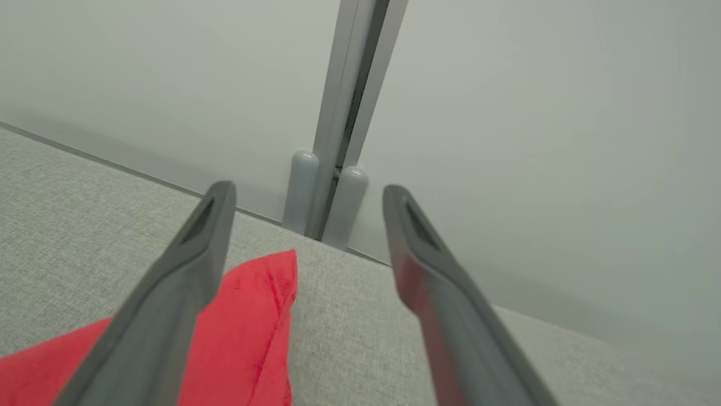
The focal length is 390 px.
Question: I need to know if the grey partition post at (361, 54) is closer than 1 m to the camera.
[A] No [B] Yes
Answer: [B] Yes

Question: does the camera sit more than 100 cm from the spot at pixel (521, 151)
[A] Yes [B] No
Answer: [B] No

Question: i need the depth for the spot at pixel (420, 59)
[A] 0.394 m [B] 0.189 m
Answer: [A] 0.394 m

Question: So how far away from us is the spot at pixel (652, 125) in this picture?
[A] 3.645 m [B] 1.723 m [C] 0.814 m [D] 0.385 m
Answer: [D] 0.385 m

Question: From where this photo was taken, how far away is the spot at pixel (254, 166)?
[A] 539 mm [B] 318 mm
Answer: [A] 539 mm

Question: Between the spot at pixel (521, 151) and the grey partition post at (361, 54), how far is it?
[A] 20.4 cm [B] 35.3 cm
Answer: [A] 20.4 cm

